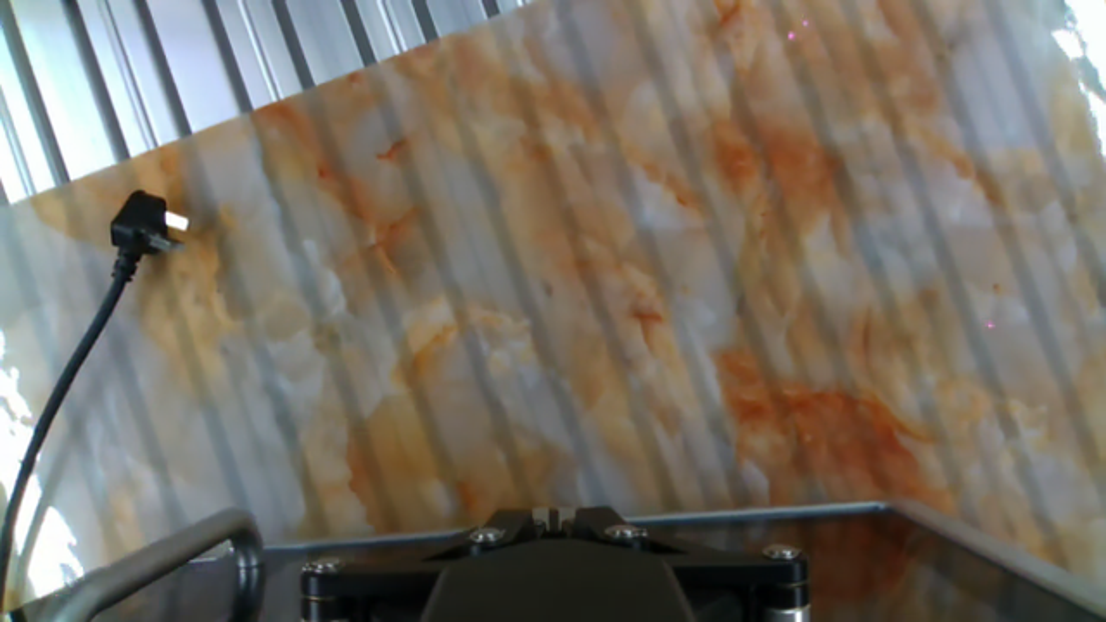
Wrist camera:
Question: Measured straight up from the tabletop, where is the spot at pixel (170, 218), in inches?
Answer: 0.8 in

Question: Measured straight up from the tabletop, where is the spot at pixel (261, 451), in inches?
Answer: 0.0 in

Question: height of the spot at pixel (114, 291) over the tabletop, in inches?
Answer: 0.7 in

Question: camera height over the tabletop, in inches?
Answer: 18.5 in

